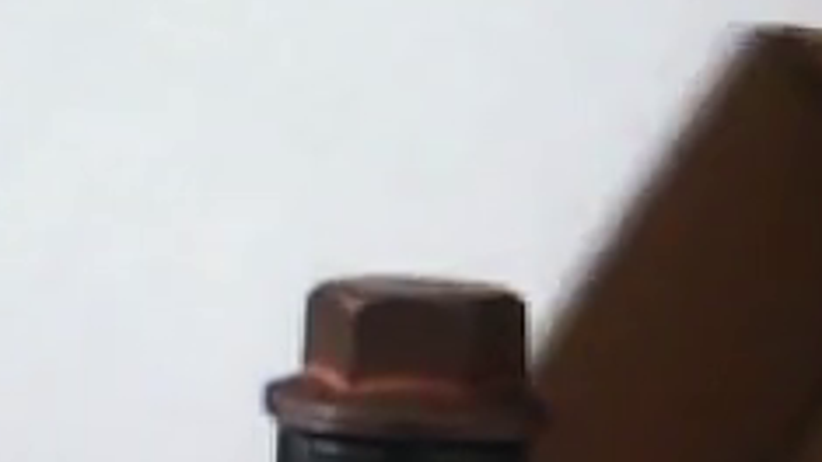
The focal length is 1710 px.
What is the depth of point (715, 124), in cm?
25.3
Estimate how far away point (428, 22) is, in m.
0.420
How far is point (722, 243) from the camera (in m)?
0.259
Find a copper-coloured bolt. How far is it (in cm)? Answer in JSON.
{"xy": [407, 358], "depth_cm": 10.8}
